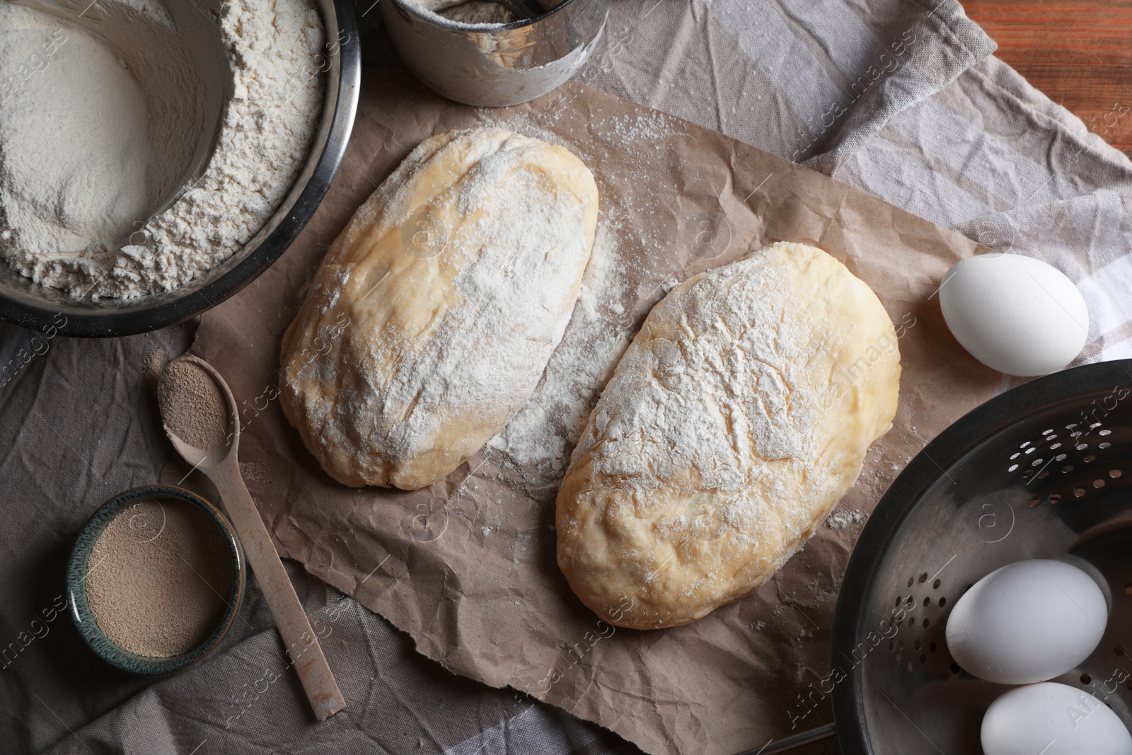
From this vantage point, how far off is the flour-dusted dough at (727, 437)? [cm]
31.6 cm

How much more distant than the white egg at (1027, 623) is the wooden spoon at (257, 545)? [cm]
5.4 cm

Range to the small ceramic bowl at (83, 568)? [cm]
32.8 cm

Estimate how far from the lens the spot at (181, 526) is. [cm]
33.8 cm

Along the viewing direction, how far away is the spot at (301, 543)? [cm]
34.7 cm

